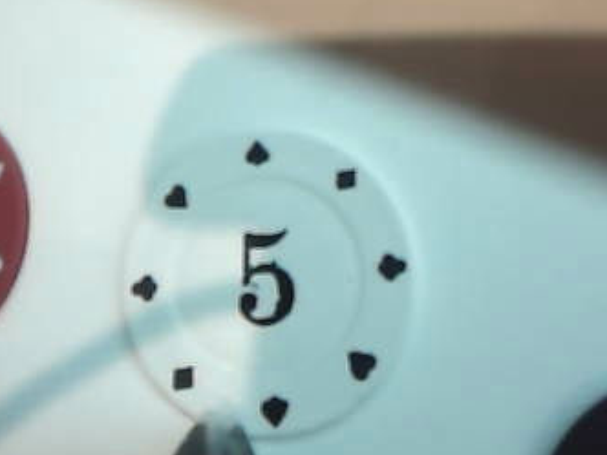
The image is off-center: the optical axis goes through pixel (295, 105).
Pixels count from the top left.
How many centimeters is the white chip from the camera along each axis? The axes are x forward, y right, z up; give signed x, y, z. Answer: (10.9, -0.4, -2.3)
